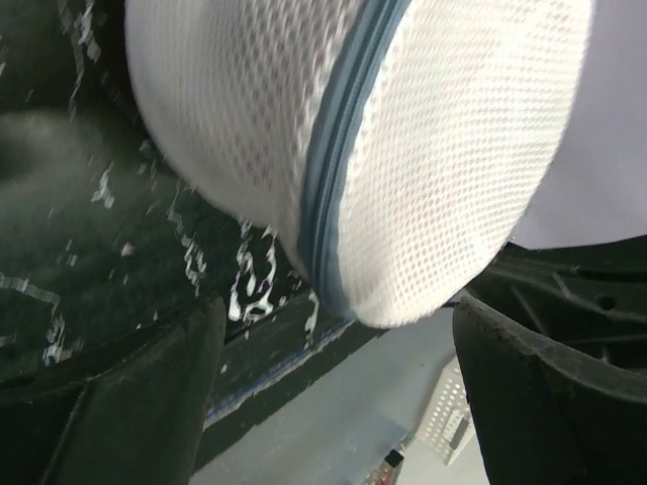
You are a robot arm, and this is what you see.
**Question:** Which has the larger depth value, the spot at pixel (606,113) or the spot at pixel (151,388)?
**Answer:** spot at pixel (606,113)

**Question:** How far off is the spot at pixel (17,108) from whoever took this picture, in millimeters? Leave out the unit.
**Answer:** 168

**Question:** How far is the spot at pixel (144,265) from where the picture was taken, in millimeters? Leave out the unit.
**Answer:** 238

